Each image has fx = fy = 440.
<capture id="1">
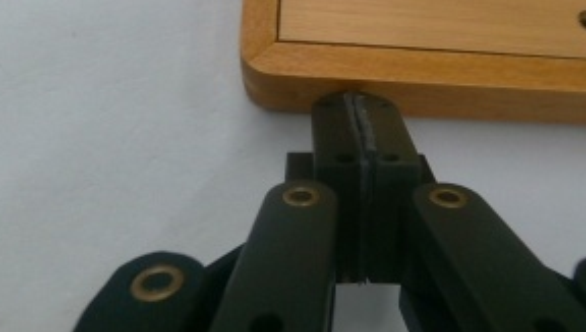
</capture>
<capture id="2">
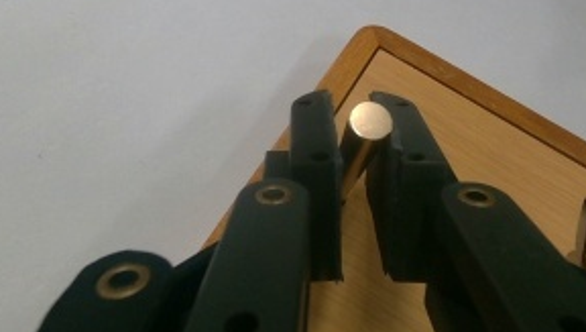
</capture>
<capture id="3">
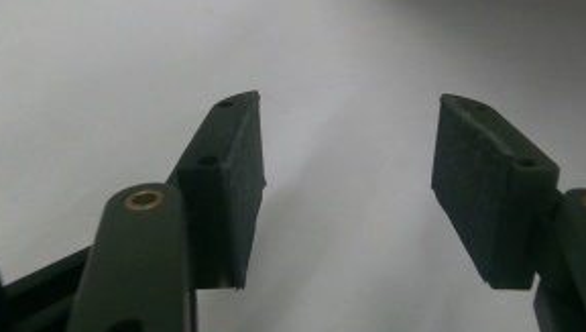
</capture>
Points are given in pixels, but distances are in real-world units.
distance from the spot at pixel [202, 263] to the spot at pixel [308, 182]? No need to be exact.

about 0.06 m

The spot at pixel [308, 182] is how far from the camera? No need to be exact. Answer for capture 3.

about 0.14 m

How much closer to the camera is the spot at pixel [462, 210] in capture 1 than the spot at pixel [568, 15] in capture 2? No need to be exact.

0.14 m

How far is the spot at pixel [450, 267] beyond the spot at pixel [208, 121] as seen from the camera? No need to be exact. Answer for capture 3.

about 0.03 m

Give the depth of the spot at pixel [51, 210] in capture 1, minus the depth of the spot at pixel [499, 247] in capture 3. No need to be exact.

0.03 m

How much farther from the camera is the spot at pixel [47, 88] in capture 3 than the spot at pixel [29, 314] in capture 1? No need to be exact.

0.05 m

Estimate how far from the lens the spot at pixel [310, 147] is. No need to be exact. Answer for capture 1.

about 0.12 m

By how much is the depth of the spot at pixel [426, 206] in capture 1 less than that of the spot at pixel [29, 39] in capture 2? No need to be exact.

0.07 m

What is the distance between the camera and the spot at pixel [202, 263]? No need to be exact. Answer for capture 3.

about 0.08 m

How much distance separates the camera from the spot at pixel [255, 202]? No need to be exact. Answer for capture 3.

about 0.10 m

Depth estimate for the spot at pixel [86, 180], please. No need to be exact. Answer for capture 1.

about 0.11 m

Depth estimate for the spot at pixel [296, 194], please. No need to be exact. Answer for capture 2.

about 0.07 m

